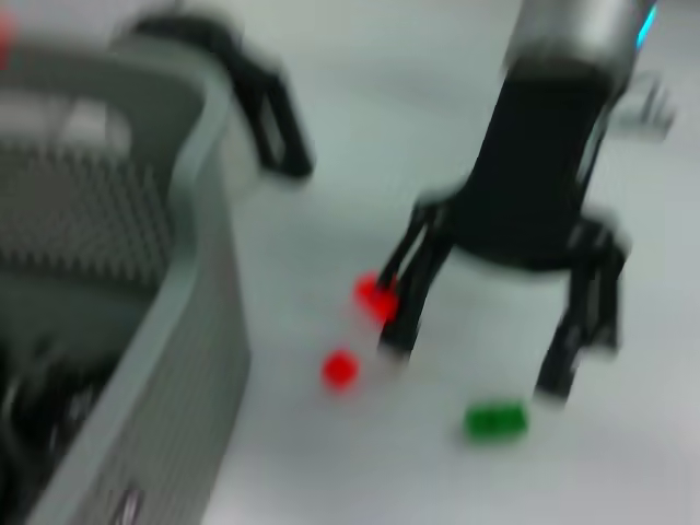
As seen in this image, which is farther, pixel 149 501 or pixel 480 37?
pixel 480 37

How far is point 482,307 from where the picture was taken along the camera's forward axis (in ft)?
1.49

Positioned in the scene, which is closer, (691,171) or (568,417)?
(568,417)

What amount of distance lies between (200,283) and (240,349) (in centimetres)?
10.5

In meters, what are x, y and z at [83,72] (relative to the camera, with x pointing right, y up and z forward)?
(-0.115, 0.087, 0.299)

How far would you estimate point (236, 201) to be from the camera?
527mm

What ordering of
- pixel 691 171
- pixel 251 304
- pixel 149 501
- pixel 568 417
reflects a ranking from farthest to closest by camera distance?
pixel 691 171, pixel 251 304, pixel 568 417, pixel 149 501

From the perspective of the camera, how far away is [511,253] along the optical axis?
0.32 m

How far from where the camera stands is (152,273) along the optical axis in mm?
385

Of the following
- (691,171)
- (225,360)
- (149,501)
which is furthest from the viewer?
(691,171)

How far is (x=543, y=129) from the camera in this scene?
323 mm

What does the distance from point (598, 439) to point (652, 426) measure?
0.04 metres

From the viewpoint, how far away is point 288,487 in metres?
0.36

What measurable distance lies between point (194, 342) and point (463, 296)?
230 mm

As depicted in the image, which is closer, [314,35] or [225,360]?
[225,360]

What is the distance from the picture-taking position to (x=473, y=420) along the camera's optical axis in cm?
38.7

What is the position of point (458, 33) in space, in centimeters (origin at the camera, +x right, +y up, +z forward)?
(12.6, 25.6, 73.2)

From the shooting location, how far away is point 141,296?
1.322 ft

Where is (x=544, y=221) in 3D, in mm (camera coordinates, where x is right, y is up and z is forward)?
(94, 22, 314)

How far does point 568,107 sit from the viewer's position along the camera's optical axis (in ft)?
1.05

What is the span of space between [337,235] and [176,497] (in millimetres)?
256

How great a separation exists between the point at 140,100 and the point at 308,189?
252mm

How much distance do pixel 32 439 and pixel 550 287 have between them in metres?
0.34
